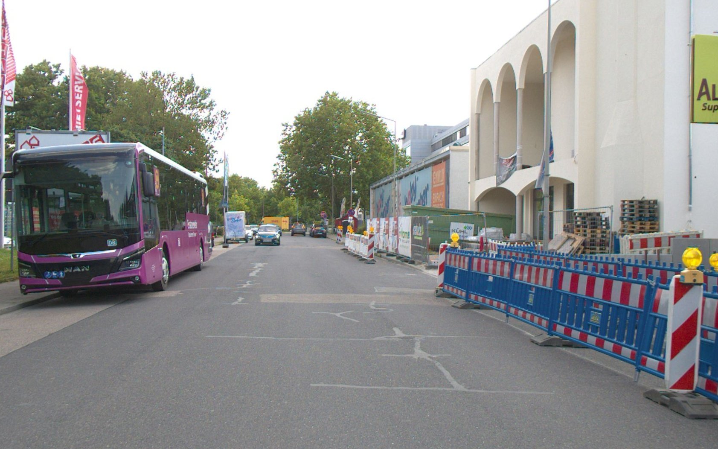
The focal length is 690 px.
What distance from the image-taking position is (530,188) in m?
41.0

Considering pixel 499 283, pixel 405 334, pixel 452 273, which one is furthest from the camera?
pixel 452 273

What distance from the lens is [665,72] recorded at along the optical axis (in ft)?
80.0

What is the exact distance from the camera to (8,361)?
7794mm

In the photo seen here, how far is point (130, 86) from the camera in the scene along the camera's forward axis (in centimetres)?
7856

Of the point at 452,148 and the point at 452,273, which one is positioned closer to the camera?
the point at 452,273

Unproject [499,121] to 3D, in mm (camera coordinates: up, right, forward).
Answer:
(6689, 9611, 47223)

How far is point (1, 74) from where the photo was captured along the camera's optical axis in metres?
32.7

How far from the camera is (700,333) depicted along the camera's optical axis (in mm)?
6486

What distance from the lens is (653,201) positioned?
24.9 meters

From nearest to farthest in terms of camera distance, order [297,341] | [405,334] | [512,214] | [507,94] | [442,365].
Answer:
[442,365], [297,341], [405,334], [512,214], [507,94]

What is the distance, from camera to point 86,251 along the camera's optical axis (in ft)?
45.2

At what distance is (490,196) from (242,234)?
22487mm

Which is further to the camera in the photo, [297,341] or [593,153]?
[593,153]

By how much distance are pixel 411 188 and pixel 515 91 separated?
79.7ft

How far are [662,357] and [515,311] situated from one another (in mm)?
4699

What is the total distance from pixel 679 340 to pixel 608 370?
1.51 m

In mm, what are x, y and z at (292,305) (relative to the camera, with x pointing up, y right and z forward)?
(-1416, -1233, 12677)

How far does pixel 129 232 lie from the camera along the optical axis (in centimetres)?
1401

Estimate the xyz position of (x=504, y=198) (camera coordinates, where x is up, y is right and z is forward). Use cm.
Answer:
(170, 994, 4723)

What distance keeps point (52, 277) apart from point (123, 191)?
2655mm

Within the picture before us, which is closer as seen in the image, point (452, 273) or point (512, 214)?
point (452, 273)

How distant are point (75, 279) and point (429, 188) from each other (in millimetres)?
49169
